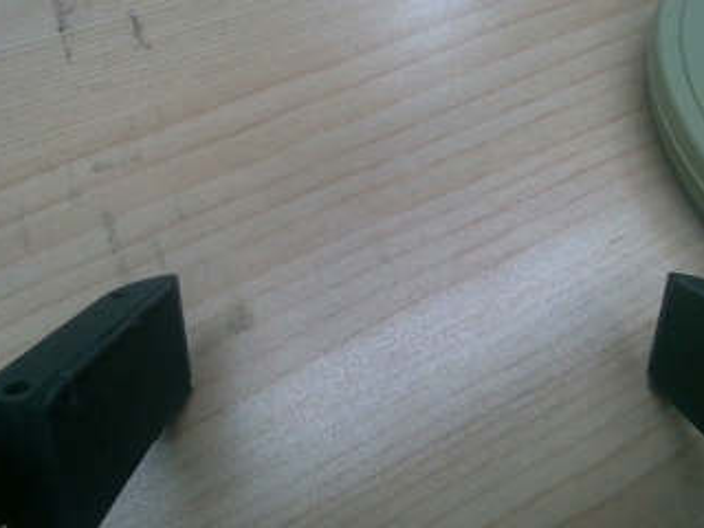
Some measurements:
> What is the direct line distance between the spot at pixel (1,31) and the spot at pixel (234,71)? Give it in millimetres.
75 millimeters
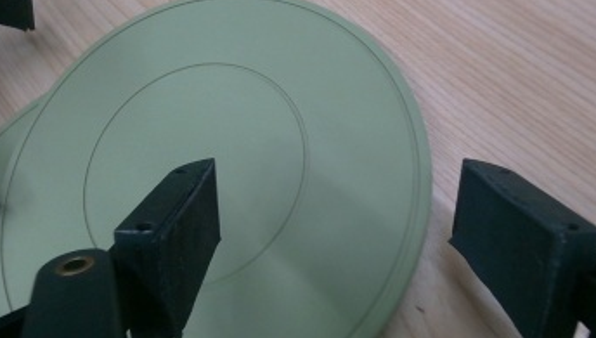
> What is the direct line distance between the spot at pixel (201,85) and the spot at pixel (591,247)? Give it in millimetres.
131 millimeters
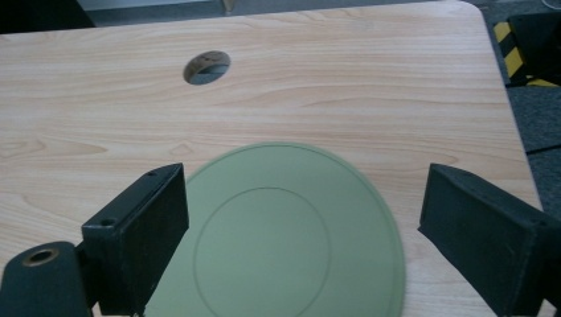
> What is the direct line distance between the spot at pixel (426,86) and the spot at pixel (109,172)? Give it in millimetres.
263 millimeters
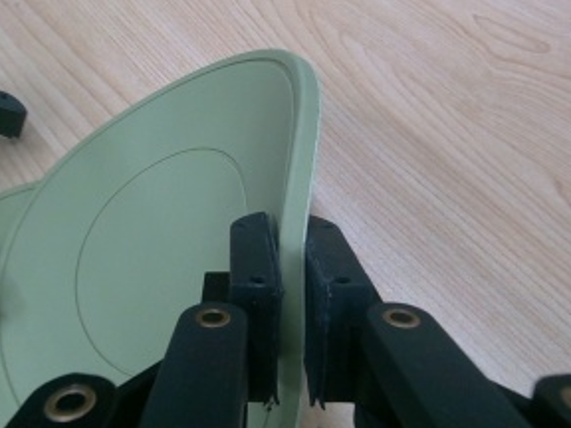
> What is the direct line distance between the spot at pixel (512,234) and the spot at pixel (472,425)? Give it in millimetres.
138 millimeters
